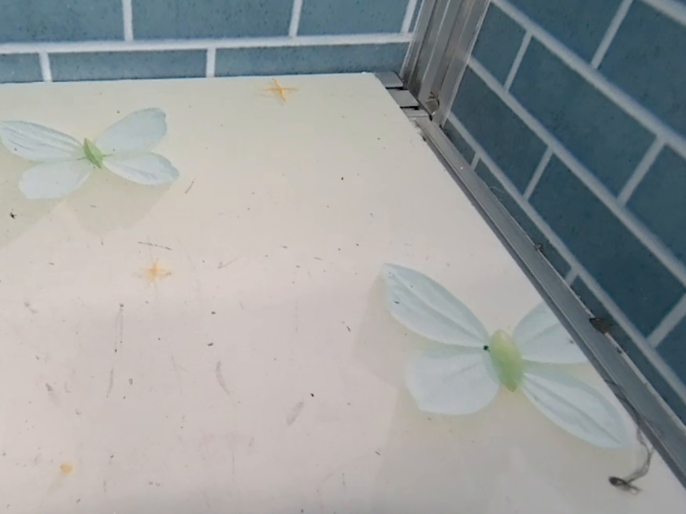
- closer to camera: point [486, 380] or point [243, 105]?
- point [486, 380]
- how far away is point [457, 374] from the camera in this shot
A rough figure will do.
- 24 cm.
- Let me know the depth of point [16, 168]. A rough figure will do.
- The depth is 28 cm.
- Estimate the camera's range to point [311, 196]. A rough figure will do.
- I'd estimate 32 cm.
- What's the camera's distance to point [130, 454]? A rough figure will do.
- About 17 cm from the camera.
- Estimate the camera's range to point [618, 61]. A rough figure will do.
- The depth is 36 cm.
- how far apart point [486, 380] and point [618, 61]
A rough figure will do.
- roughly 20 cm
